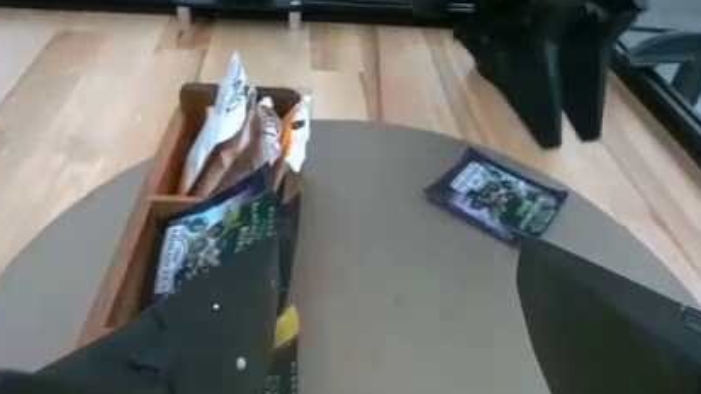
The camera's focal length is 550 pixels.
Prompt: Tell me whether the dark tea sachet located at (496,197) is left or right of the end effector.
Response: Right!

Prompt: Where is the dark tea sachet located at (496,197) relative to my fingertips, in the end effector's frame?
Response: 3.3 in right; 3.5 in down; 9.3 in forward.

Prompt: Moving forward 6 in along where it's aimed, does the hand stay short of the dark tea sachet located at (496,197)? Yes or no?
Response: Yes.

